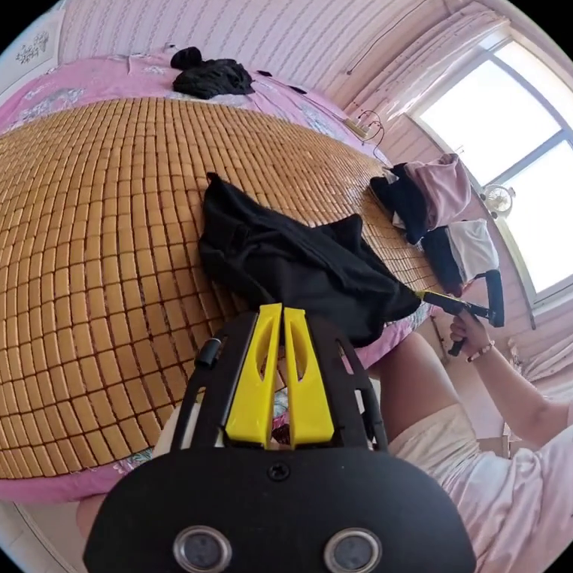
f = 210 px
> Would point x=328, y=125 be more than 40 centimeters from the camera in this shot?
yes
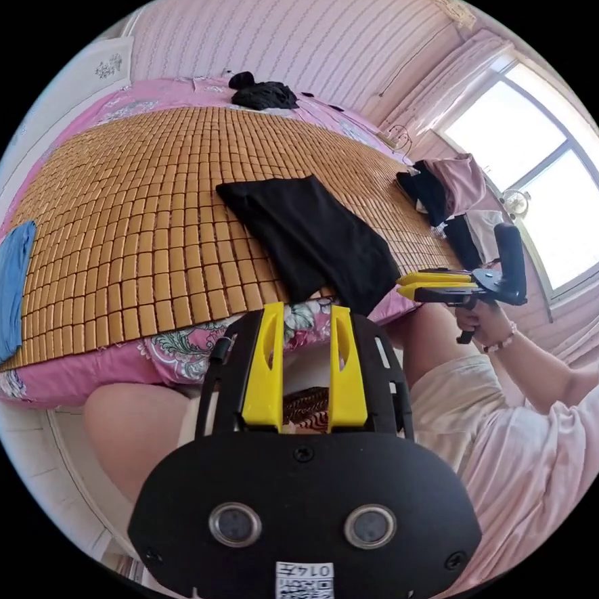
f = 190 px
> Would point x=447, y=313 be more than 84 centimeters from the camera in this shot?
no
